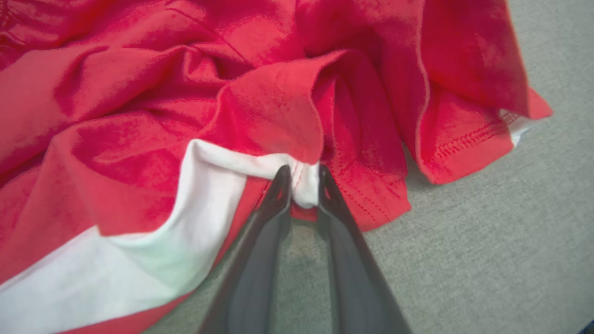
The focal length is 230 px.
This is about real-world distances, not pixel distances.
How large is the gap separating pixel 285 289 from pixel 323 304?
0.018 metres

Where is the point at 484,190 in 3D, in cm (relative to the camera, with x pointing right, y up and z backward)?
(10.0, -1.7, -11.7)

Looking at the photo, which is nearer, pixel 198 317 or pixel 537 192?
pixel 198 317

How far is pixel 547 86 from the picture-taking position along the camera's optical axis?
141mm

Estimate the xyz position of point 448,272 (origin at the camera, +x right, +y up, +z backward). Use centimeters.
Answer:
(7.3, -5.5, -10.7)

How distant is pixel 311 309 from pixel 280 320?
0.55 inches

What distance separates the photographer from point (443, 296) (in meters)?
0.104

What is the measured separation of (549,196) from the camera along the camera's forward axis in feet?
0.393

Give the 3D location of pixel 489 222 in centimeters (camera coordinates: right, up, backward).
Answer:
(10.0, -3.3, -11.3)

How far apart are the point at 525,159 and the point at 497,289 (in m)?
0.074

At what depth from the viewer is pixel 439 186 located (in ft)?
0.382

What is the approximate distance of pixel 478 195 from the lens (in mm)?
116

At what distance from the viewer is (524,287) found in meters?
0.108

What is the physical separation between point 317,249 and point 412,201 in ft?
0.176

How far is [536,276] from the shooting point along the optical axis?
0.110m

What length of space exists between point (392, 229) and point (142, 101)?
0.445 ft

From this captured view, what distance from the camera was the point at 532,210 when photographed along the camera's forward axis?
0.384ft

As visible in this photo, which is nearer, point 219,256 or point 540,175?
point 219,256

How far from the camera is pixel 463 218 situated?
0.370 feet

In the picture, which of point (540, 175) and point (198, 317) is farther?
point (540, 175)

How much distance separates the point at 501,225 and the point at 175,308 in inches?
6.47
